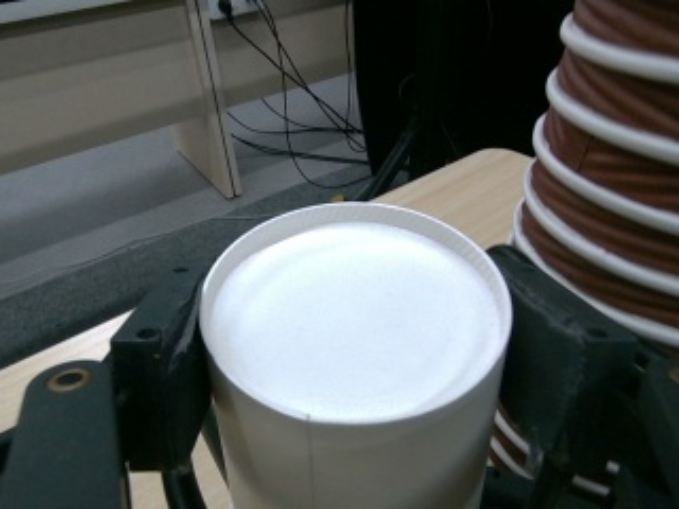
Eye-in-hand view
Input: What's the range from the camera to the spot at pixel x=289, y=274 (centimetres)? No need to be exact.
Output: 9cm
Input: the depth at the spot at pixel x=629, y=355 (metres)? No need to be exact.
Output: 0.07m
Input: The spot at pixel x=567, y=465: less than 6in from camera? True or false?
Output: True
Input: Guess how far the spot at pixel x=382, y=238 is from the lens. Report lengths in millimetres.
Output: 98mm
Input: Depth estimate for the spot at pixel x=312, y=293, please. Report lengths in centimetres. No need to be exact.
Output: 9cm
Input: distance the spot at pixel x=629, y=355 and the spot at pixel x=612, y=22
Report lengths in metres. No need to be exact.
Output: 0.07m
